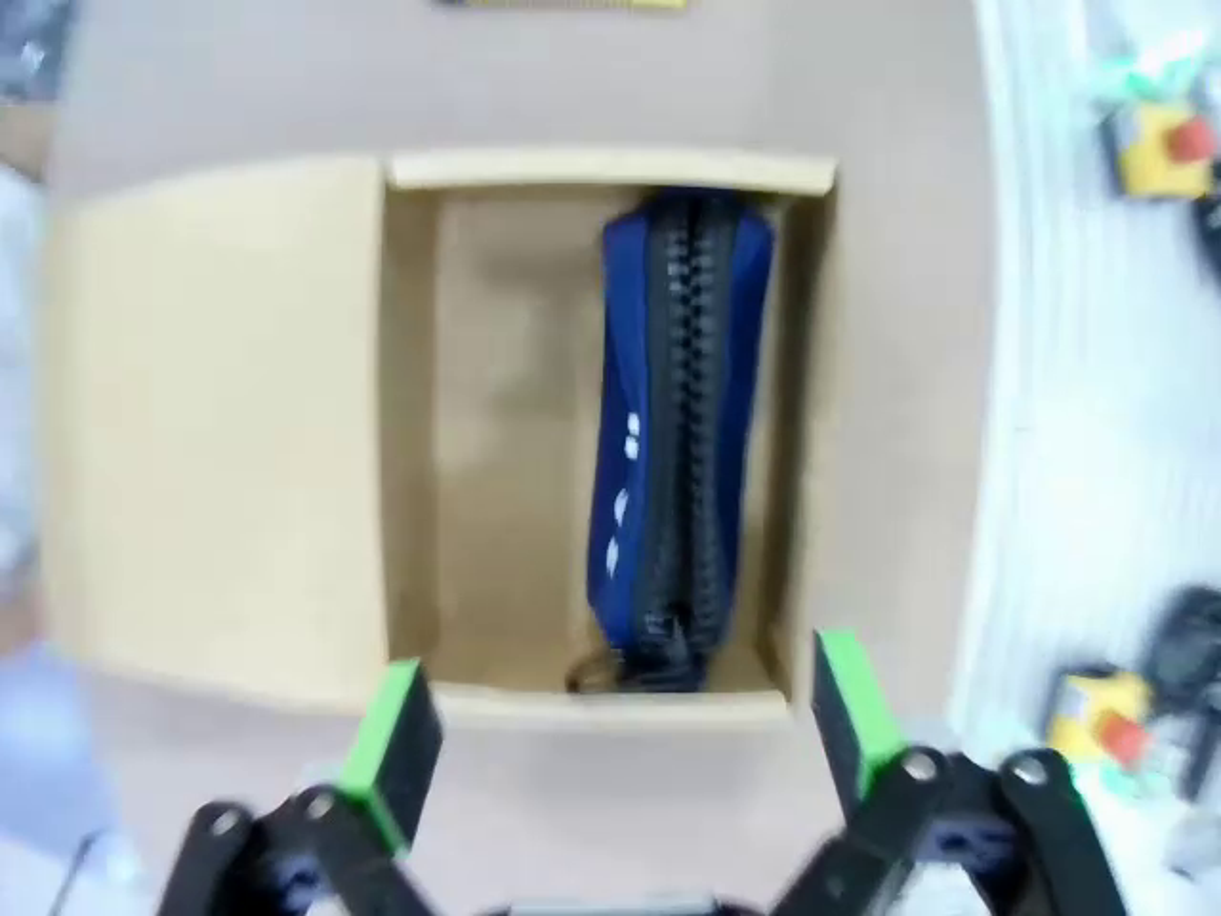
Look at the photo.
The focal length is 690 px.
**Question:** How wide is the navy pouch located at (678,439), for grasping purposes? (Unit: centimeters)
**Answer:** 6.0 cm

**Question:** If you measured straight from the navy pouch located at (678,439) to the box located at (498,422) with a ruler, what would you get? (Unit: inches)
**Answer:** 4.8 in

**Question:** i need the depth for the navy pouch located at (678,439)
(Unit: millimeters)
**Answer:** 263 mm

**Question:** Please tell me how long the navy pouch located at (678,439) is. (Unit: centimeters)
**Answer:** 20.9 cm

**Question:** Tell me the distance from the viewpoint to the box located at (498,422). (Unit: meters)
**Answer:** 0.353 m

